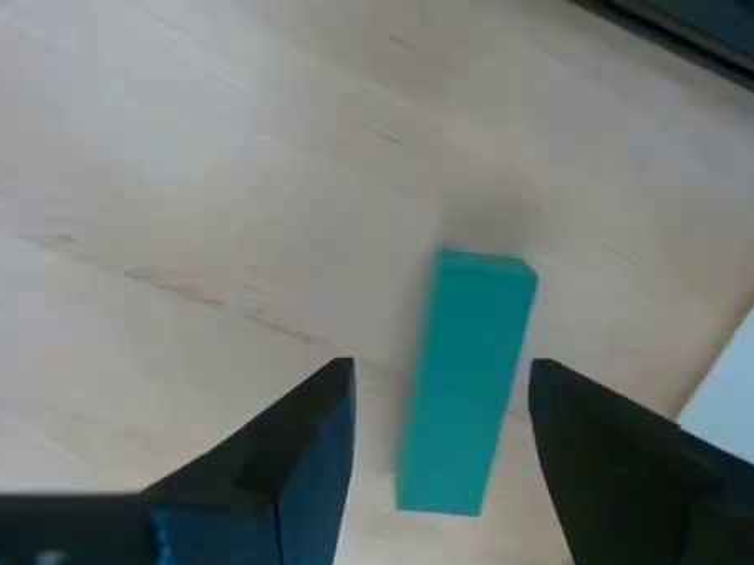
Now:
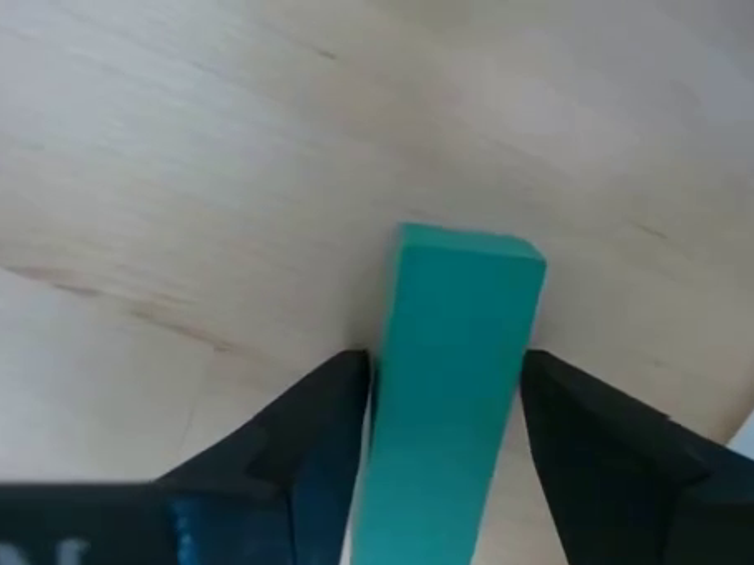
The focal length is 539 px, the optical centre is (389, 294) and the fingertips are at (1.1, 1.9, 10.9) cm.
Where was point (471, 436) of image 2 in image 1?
[486, 402]
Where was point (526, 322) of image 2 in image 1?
[523, 321]
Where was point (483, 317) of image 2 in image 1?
[496, 315]
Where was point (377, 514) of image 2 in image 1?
[418, 457]
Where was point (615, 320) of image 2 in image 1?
[592, 318]
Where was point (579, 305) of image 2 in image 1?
[565, 306]
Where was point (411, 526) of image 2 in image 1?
[442, 466]
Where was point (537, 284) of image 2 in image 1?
[532, 294]
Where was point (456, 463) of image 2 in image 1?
[475, 421]
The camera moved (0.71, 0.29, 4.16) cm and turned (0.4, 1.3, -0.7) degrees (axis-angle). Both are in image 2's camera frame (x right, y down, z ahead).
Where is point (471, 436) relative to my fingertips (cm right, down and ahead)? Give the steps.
In image 1: (486, 402)
Lens distortion: small
With the camera's turn undone = (486, 402) rotated by (-0.4, -1.3, 0.7) degrees = (472, 407)
Shift in y = 407 - 436 = -29 px
Pixels from centre = 407 - 294 = 113 px
Depth = (focal length · move down - pixels from centre · move ahead) / shift = (539 · 0.29 - 113 · 4.16) / (-29) = (156.31 - 470.08) / (-29) = -313.77 / (-29) = 10.8 cm
Right of the camera = (x - centre x) · depth / focal length = (471 - 389) · 10.8 / 539 = 1.6 cm
Down from the camera = (y - centre y) · depth / focal length = (436 - 294) · 10.8 / 539 = 2.8 cm
Offset = (right, down, depth) - fingertips = (1.6, 2.8, 10.8) - (1.1, 1.9, 10.9) = (0.5, 0.9, -0.1) cm
Between the fingers? yes
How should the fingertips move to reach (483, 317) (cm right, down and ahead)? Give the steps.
In image 1: (496, 315)
Lens distortion: small
With the camera's turn undone = (496, 315) rotated by (-0.4, -1.3, 0.7) degrees = (483, 320)
Shift in y = 320 - 317 = 3 px, too small to triangulate
Estimated depth ≈ 9.5 cm
Right of the camera = (x - centre x) · depth / focal length = (483 - 389) · 9.5 / 539 = 1.7 cm
Down from the camera = (y - centre y) · depth / focal length = (317 - 294) · 9.5 / 539 = 0.4 cm
Offset = (right, down, depth) - fingertips = (1.7, 0.4, 9.5) - (1.1, 1.9, 10.9) = (0.6, -1.5, -1.4) cm
Between the fingers? no
